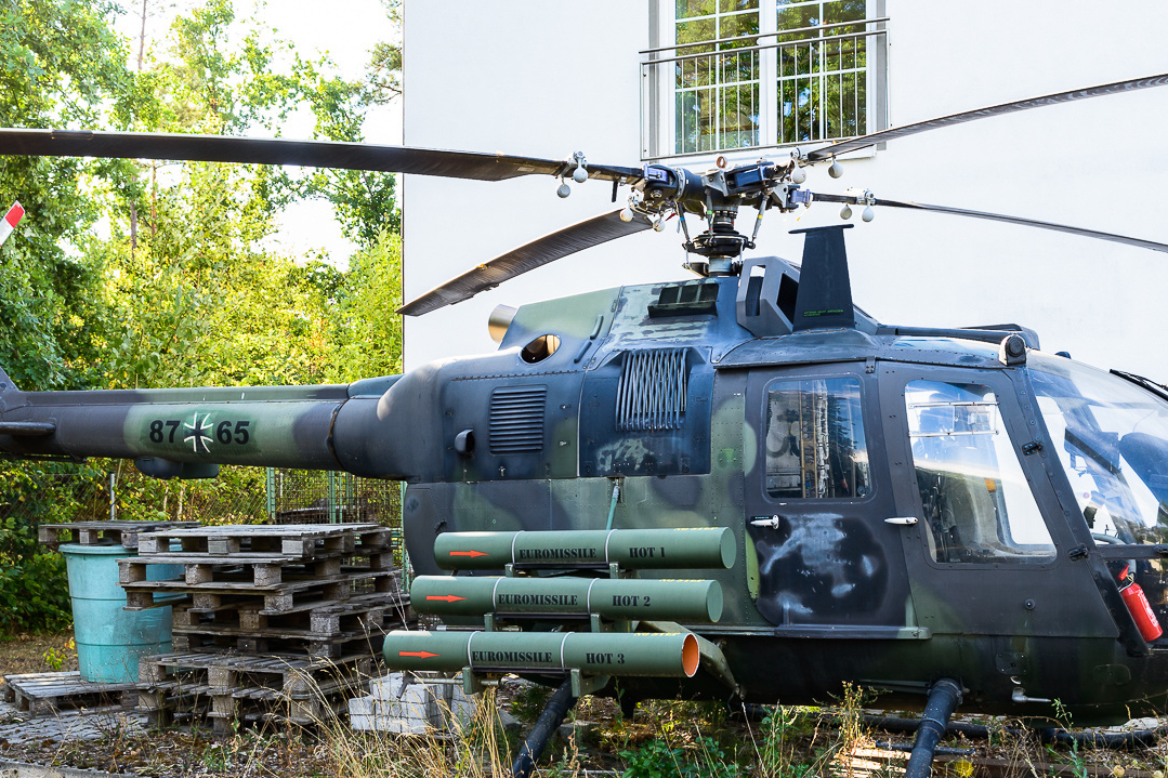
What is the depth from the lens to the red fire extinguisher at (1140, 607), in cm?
462.1
